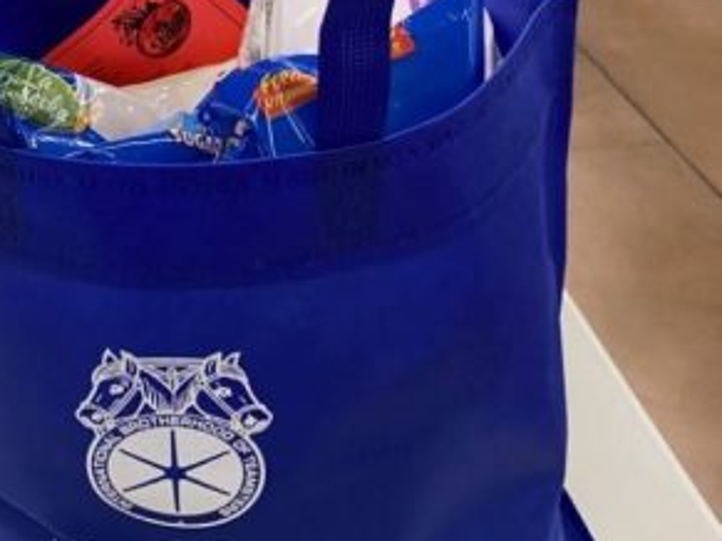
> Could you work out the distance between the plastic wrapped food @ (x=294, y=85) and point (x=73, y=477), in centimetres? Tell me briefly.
Straight-line distance, the plastic wrapped food @ (x=294, y=85) to point (x=73, y=477): 21.5 centimeters.
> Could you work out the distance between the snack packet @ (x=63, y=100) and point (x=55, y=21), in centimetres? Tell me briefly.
Straight-line distance, the snack packet @ (x=63, y=100) to point (x=55, y=21): 14.1 centimeters.
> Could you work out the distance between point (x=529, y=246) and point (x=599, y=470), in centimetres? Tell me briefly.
Straight-line distance, point (x=529, y=246) to point (x=599, y=470): 22.5 centimeters.
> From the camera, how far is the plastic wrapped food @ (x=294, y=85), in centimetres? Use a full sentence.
The plastic wrapped food @ (x=294, y=85) is at a depth of 86.0 centimeters.
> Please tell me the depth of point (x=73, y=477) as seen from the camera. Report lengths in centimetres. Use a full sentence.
The distance between the camera and point (x=73, y=477) comes out to 84.7 centimeters.
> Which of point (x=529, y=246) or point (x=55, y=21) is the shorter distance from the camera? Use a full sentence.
Between point (x=529, y=246) and point (x=55, y=21), the one closer to the camera is point (x=529, y=246).
